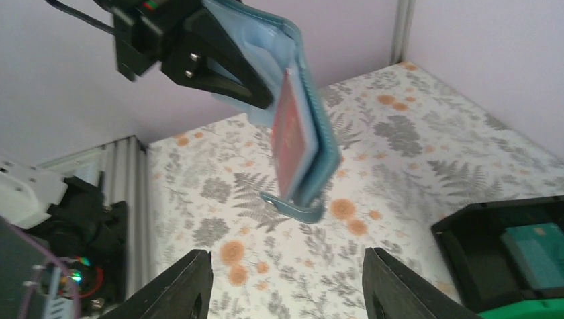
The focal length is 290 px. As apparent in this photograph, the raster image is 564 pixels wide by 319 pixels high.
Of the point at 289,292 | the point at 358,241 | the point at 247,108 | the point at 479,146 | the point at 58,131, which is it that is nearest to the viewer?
the point at 247,108

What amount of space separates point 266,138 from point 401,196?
0.303m

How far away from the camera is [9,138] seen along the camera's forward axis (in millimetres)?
613

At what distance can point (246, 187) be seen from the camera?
0.548 m

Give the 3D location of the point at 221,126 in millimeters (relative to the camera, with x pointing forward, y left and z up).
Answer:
(689, 143, 78)

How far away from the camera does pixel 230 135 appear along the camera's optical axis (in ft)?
2.169

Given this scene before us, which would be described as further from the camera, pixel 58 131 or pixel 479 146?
pixel 58 131

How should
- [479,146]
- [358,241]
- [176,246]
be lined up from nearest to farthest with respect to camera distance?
[358,241], [176,246], [479,146]

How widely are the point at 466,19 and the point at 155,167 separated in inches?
28.20

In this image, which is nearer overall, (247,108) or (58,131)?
(247,108)

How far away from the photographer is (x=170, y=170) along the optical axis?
60.9 cm

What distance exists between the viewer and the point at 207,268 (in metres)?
0.092

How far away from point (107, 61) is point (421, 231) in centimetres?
65.8

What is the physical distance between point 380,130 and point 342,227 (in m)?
0.249

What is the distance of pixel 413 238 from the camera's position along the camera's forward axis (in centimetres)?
43.5

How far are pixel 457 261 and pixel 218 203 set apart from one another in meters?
0.385

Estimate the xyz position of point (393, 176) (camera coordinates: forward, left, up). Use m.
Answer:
(0.520, -0.202, -0.032)

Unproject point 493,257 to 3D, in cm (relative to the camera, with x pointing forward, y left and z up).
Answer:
(39.9, -29.9, -13.8)

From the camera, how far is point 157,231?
0.508 meters

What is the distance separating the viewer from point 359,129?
0.616m

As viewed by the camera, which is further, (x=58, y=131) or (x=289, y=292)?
(x=58, y=131)

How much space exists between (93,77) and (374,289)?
68.1cm

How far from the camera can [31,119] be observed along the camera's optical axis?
603 millimetres
